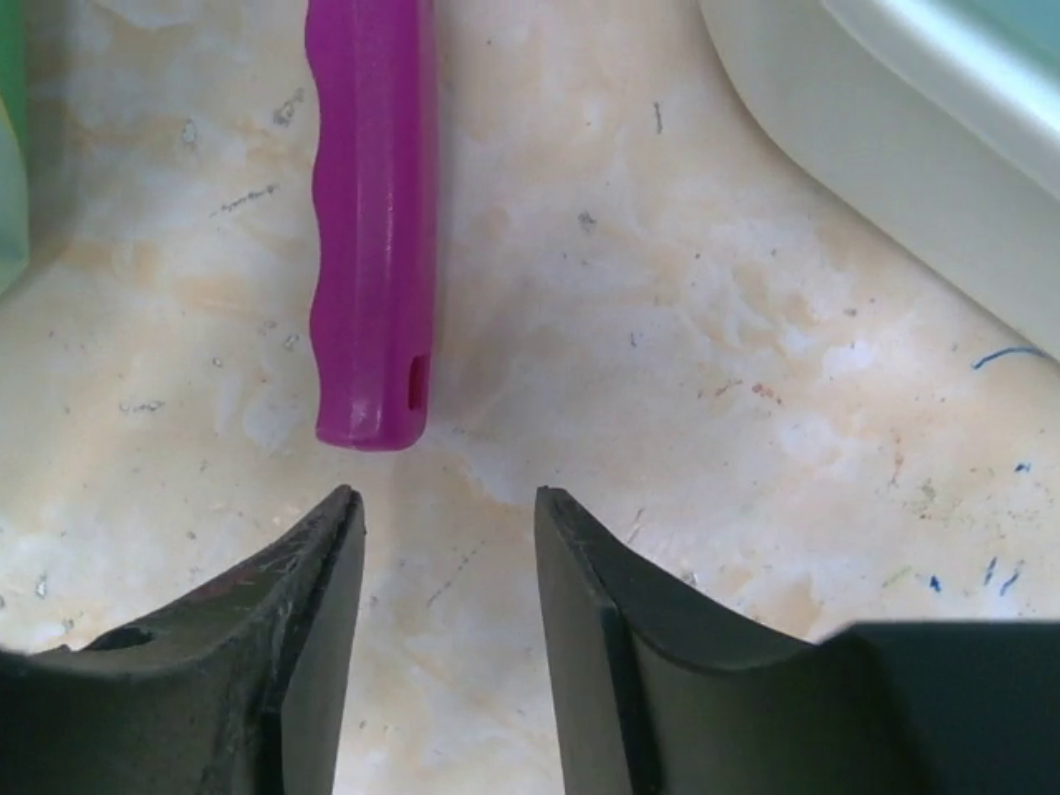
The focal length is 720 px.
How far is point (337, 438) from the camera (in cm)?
15.6
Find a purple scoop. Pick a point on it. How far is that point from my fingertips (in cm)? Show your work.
Where the fingertips would meet: at (453, 501), depth ≈ 14.9 cm
Purple scoop: at (371, 53), depth ≈ 13.8 cm
Ahead = object depth - fingertip depth = 13.8 - 14.9 = -1.1 cm
Right of the fingertips ≈ -1.5 cm
Down from the fingertips ≈ -8.8 cm
Total distance = √(ahead² + right² + down²) = √((-1.1)² + (-1.5)² + (-8.8)²) = 9.0 cm
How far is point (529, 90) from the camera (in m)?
0.18
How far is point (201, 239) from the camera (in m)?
0.18
